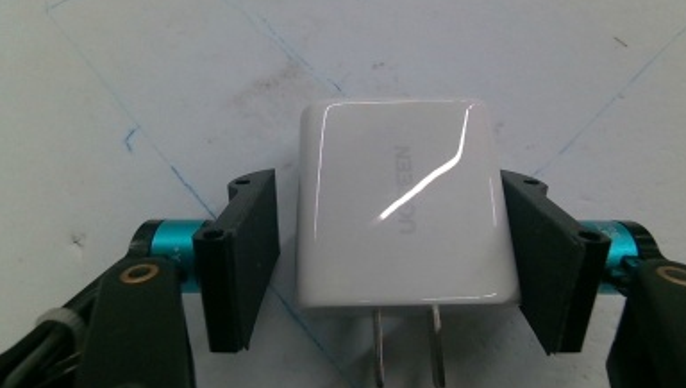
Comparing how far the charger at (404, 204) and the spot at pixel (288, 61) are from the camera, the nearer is the charger at (404, 204).
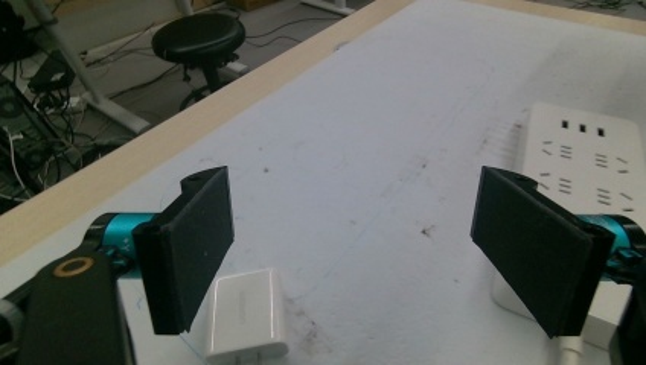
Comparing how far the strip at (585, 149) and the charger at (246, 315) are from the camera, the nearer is the charger.
